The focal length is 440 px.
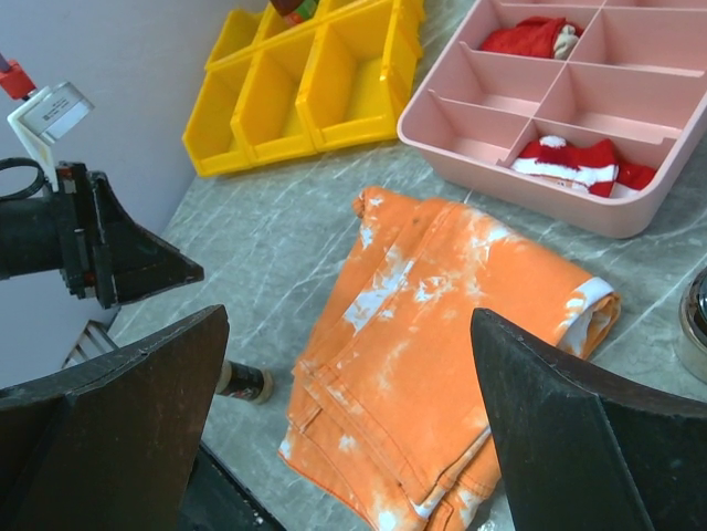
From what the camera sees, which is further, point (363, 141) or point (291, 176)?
point (291, 176)

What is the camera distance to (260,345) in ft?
1.74

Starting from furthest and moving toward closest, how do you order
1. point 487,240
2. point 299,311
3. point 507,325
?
point 299,311 → point 487,240 → point 507,325

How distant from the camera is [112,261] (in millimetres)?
328

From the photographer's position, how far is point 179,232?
2.369 feet

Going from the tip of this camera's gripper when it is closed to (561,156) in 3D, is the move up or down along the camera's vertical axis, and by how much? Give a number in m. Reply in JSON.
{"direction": "up", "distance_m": 0.106}

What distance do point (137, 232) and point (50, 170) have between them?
0.231 feet

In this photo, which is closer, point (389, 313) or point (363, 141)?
point (389, 313)

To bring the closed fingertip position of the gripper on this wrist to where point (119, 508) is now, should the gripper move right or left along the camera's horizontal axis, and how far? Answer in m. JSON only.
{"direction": "left", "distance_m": 0.043}

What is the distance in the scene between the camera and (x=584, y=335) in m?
0.32

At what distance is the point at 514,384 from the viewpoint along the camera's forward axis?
4.10 inches

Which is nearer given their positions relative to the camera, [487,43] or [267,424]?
[487,43]

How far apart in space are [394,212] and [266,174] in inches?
11.61

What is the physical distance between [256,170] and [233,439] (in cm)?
38.7

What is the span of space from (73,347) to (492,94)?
781mm

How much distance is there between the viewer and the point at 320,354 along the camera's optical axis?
1.388 feet

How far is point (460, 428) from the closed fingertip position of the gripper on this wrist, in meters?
0.23

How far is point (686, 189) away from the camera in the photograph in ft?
1.16

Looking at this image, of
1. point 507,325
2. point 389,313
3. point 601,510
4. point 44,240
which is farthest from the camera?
point 389,313

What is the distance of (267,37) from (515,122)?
43.8cm

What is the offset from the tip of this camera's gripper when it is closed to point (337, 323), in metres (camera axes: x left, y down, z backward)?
(0.019, 0.041, -0.282)

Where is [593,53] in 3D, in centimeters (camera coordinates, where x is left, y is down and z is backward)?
(-21.5, -19.4, -39.8)

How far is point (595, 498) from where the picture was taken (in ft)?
0.23

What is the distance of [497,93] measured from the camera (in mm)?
473

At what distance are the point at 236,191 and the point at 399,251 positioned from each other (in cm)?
36.0

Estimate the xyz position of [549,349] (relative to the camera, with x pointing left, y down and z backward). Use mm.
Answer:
(-45, 20, -103)

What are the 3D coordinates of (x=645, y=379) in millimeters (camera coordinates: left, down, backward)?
(-210, 86, -319)
